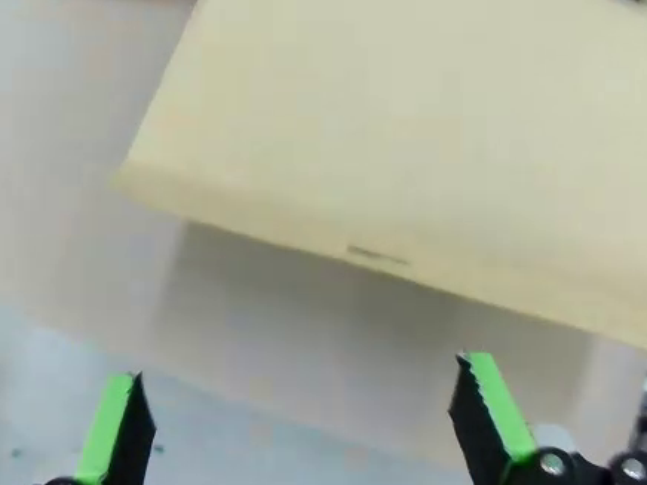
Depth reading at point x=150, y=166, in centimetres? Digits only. 21.8
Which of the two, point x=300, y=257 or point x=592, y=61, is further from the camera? point x=300, y=257
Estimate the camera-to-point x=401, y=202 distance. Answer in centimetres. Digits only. 20.7
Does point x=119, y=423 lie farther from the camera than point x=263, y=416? No.
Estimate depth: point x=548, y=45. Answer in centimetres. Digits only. 23.0
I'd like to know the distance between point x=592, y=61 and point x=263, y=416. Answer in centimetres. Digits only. 25.6
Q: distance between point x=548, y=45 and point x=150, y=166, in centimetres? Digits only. 19.1
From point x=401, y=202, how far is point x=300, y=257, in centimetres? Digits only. 12.0
